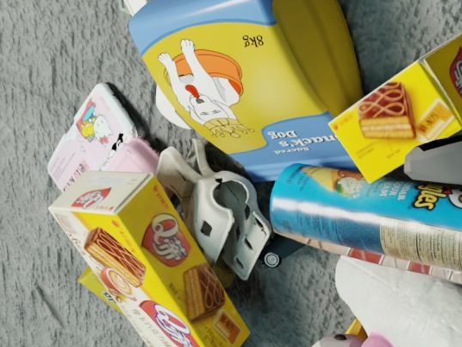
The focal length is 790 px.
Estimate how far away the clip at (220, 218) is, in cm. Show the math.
Opposite edges: (169, 146), (249, 277)
Physical size ~ 15.7 cm
Size in pixels = sqrt((249 - 169)**2 + (277 - 146)**2) = 153 px
Distance = focal length * physical size / size in pixels = 790 * 15.7 / 153 = 81.1 cm
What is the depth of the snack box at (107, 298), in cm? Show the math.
Opposite edges: (79, 283), (234, 278)
Physical size ~ 18.2 cm
Size in pixels = sqrt((234 - 79)**2 + (283 - 278)**2) = 155 px
Distance = focal length * physical size / size in pixels = 790 * 18.2 / 155 = 92.8 cm
